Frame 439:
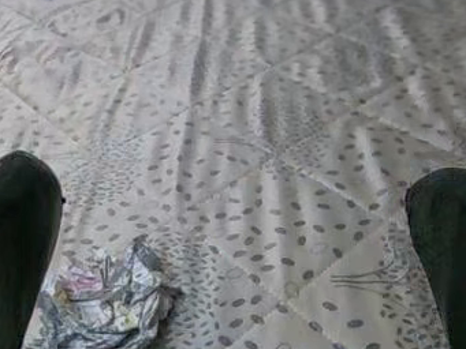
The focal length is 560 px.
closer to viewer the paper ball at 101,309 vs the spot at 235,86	the paper ball at 101,309
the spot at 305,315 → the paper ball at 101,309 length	0.115 metres
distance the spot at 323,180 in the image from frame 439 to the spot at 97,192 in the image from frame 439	0.166 metres
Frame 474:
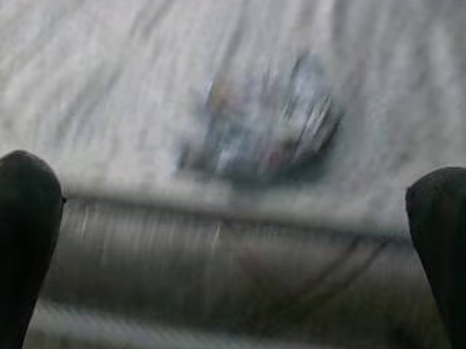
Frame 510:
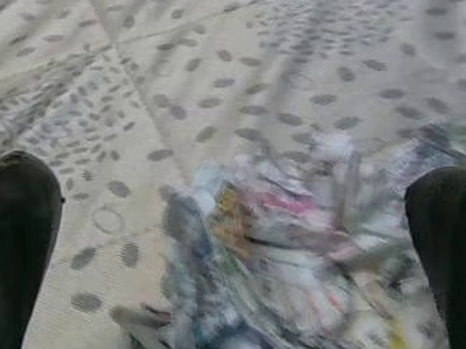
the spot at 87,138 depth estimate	0.194 metres
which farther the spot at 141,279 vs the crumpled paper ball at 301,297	the spot at 141,279
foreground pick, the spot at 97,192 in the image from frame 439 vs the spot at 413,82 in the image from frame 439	the spot at 97,192 in the image from frame 439
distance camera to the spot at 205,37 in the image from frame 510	0.229 metres
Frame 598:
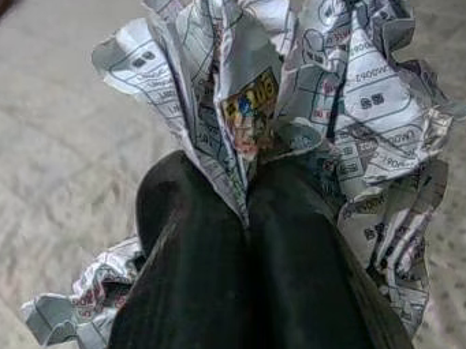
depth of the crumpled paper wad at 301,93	0.103 metres
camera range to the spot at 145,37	0.092 metres
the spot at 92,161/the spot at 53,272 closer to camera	the spot at 53,272
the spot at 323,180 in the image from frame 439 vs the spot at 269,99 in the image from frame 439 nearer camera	the spot at 323,180 in the image from frame 439
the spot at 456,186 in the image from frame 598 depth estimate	0.578 metres
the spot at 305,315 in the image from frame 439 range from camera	0.324 metres
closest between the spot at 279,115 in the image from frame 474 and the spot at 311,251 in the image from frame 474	the spot at 311,251 in the image from frame 474
